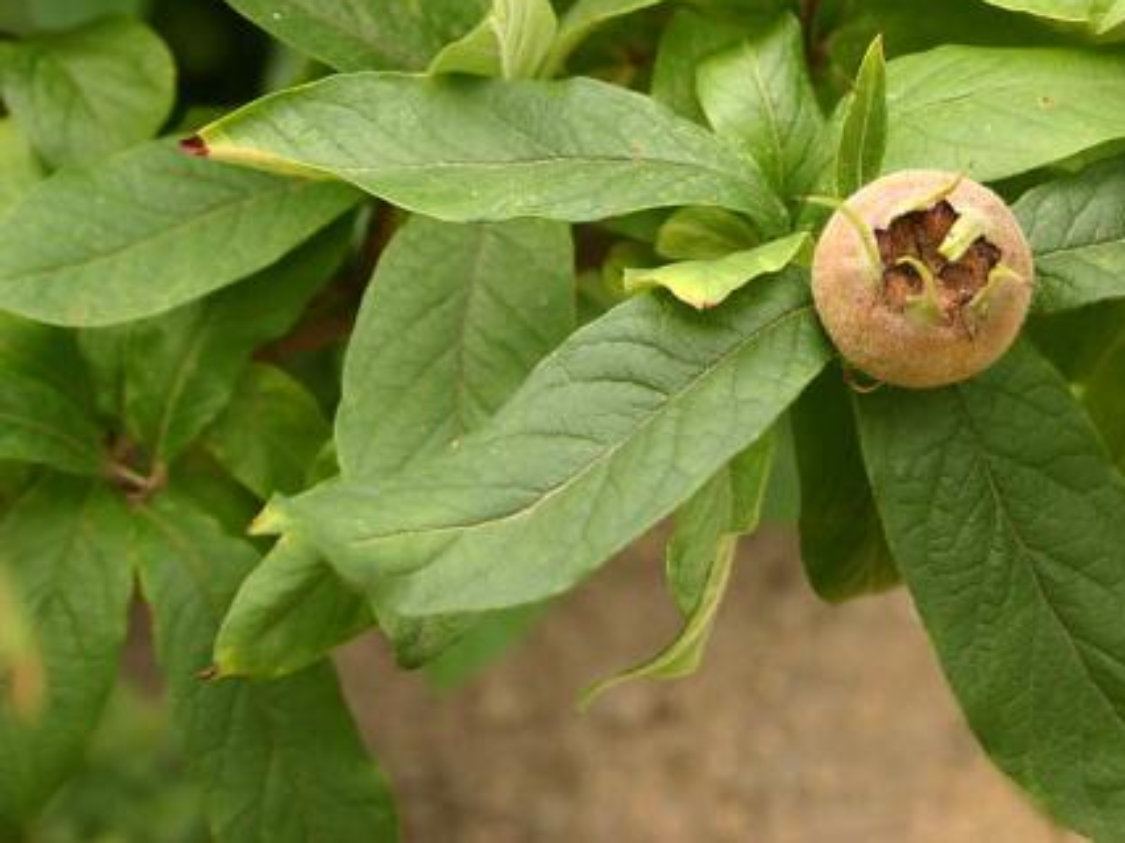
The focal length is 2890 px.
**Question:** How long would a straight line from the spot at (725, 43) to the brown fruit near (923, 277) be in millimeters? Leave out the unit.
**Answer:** 72

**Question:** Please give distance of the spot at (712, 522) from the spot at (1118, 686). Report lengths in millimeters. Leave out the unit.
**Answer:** 64

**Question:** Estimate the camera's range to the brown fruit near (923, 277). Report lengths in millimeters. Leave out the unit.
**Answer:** 388

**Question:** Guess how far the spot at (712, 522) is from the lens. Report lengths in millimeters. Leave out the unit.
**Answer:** 423

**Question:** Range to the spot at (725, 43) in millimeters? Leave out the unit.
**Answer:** 443

